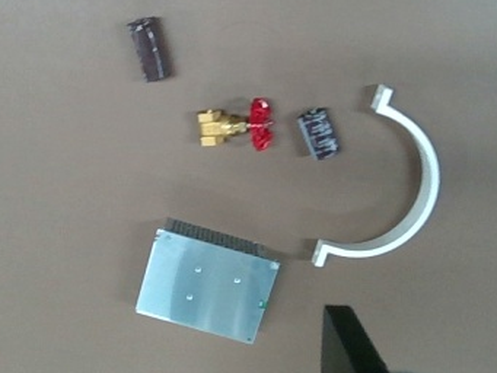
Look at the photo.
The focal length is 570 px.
**Left or right: where is the red valve at pixel 260,120 relative to the jaws?**
Right

**How far ahead, along the approach direction, is the metal box at pixel 207,283 from the gripper fingers (millimetres)? No need to be exact.**
411 millimetres

**How much should the hand move up or down, in its own frame, to line up with the red valve at pixel 260,120 (millimetres)? No need to be exact.**
Up by 31 millimetres

**How far does the arm still need to advance before the fingertips are even with the red valve at pixel 260,120 (millimetres)? No need to be exact.**
388 millimetres

